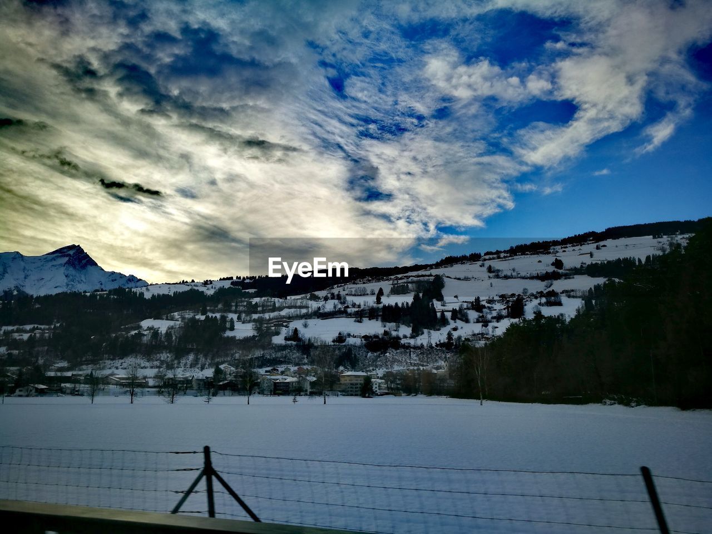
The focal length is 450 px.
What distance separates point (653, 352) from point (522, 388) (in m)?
33.3

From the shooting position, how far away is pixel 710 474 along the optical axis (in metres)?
11.7

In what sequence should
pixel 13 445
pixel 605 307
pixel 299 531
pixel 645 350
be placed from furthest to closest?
pixel 605 307, pixel 645 350, pixel 13 445, pixel 299 531

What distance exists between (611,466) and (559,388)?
51019mm

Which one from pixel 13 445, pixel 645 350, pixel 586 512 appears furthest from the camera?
pixel 645 350

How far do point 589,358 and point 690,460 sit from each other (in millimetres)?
38933

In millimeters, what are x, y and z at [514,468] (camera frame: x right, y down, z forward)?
(4342, 5514, 12422)

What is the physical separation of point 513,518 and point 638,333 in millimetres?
38243

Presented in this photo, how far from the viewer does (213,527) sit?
2141 mm

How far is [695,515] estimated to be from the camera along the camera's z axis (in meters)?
7.64

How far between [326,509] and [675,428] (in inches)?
911

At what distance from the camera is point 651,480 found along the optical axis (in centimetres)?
387

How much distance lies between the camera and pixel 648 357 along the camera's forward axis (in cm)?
3794

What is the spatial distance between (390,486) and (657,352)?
3330cm

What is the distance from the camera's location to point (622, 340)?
1703 inches

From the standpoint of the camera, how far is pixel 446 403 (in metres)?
67.5

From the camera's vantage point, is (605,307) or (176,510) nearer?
(176,510)

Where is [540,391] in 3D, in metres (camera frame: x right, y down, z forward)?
(26.39, 17.74, 64.81)

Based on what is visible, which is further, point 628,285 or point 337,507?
point 628,285

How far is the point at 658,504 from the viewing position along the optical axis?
359 centimetres

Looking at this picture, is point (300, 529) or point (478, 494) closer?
point (300, 529)

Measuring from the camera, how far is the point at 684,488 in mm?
9805

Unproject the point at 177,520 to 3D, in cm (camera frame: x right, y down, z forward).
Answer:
(-87, 124, 222)
